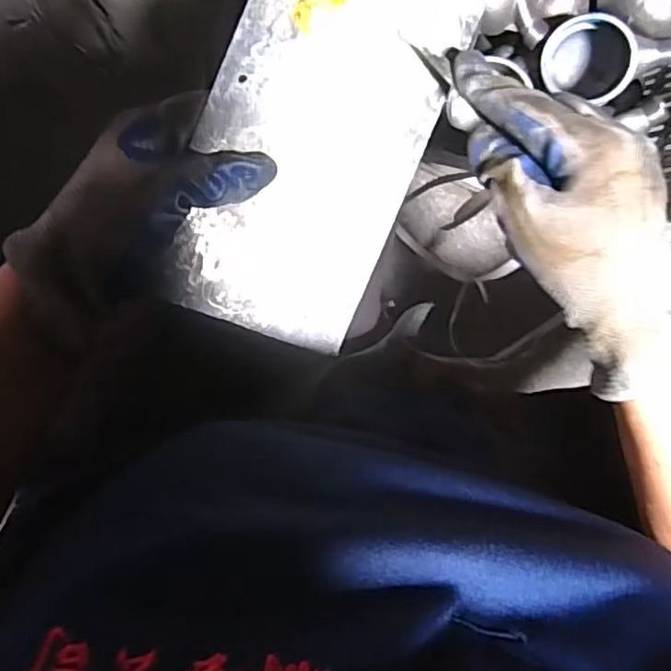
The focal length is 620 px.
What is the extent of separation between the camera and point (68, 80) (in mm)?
705

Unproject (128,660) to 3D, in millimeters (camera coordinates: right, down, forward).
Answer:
(-52, 78, 163)

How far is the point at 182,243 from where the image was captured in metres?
0.313

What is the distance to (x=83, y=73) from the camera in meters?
0.710

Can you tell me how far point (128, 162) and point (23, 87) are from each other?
0.539m

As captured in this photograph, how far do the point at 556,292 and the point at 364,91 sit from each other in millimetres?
145

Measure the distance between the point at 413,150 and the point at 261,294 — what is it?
117 mm

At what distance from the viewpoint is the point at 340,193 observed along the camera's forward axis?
0.332m

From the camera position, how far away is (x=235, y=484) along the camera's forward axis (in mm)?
213

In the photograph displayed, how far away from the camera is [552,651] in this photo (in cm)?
20.6

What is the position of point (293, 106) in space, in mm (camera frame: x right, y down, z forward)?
(-23, -123, 311)

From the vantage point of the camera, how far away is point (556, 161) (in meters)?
0.273

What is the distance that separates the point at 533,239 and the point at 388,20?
14.2 centimetres

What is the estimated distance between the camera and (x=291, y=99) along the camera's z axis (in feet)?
1.016

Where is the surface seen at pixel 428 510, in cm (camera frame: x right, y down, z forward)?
(3.1, 5.7, 22.3)

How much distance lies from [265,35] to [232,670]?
26.8 centimetres

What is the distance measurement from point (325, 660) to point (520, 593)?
77mm

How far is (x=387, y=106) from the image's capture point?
32.8 centimetres
